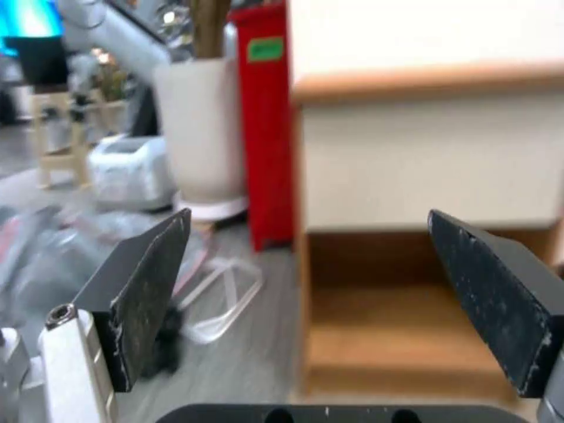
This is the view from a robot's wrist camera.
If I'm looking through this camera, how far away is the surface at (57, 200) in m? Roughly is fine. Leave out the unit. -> 1.67
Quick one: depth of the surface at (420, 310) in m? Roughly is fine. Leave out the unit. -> 0.63
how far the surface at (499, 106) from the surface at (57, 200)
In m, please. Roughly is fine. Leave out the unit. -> 2.06
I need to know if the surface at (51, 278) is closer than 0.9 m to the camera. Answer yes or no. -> Yes.
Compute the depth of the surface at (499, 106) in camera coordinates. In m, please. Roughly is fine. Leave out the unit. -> 0.37
